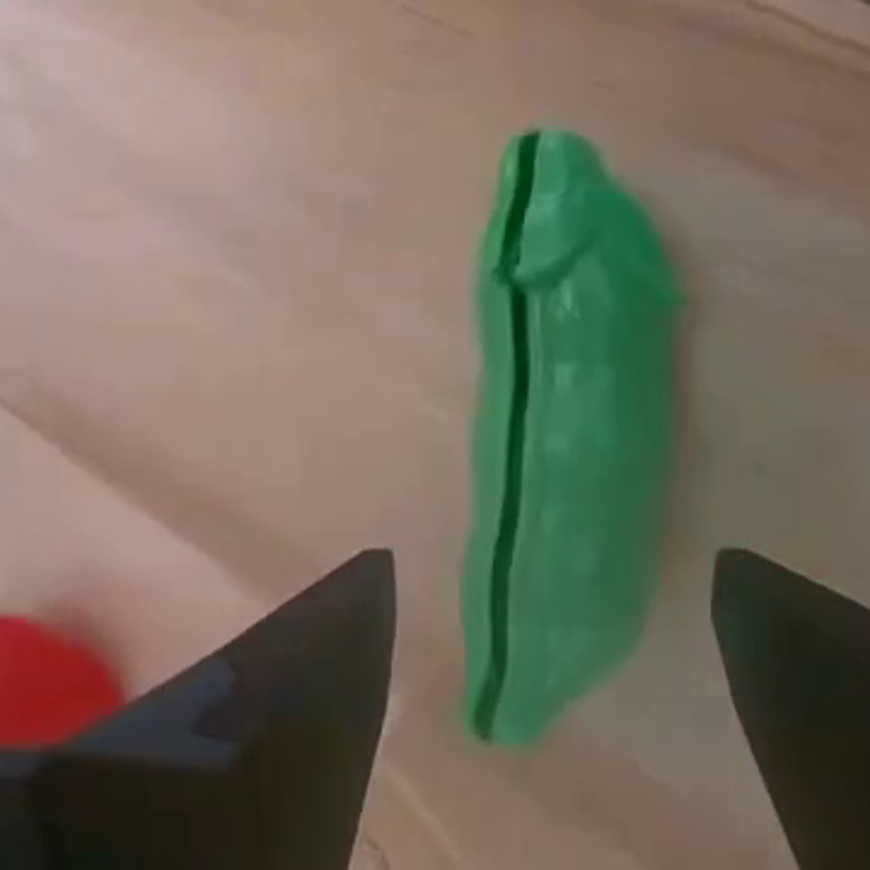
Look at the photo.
Q1. From the fingertips, how far forward (along the gripper axis) is the green pod at pixel (559, 436)?
A1. About 2.0 cm, forward only.

Q2. Vertical misalignment, gripper frame, to the green pod at pixel (559, 436): how much and which way?
A2. 1.3 cm up in the wrist view.

